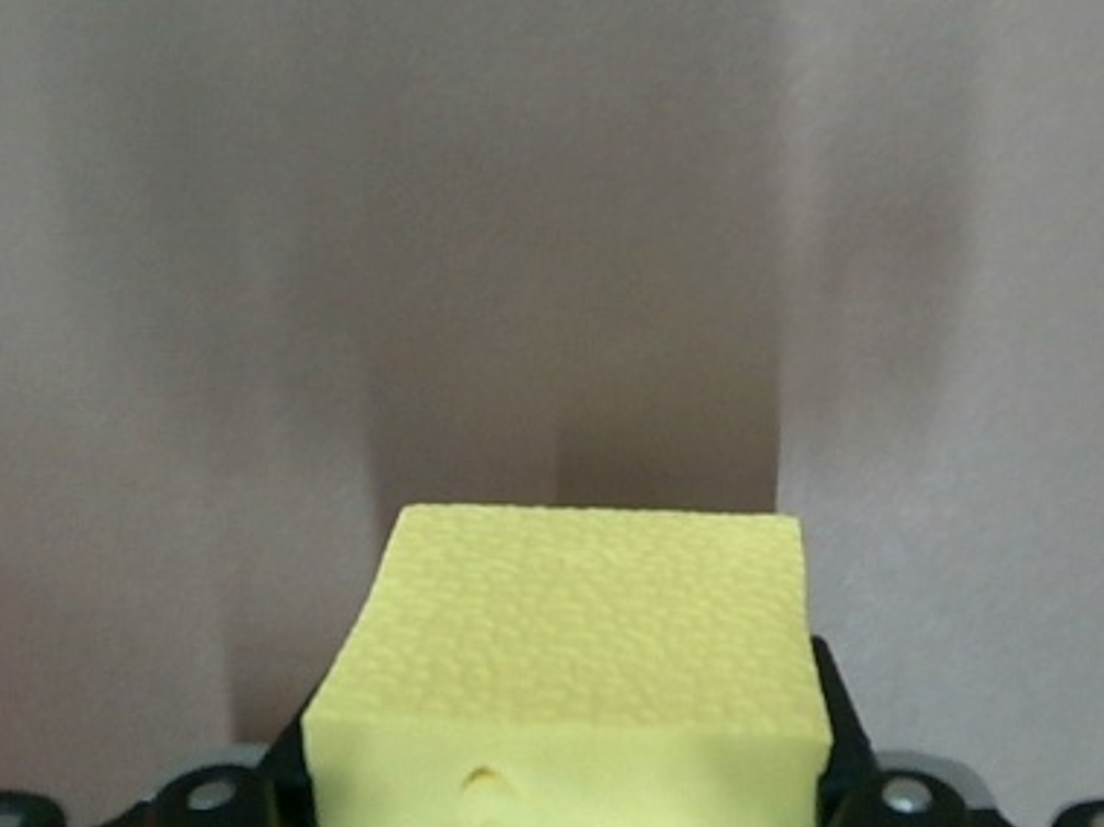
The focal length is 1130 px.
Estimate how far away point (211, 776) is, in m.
0.12
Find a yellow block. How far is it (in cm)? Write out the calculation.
Pixel: (569, 738)
Edges: (307, 749), (825, 749)
Size in pixels = 825 - 307 = 518 px
Actual size ≈ 5.5 cm
Depth = focal length · actual size / size in pixels = 1130 · 5.5 / 518 = 12.0 cm
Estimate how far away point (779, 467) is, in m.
0.19
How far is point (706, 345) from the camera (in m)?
0.18
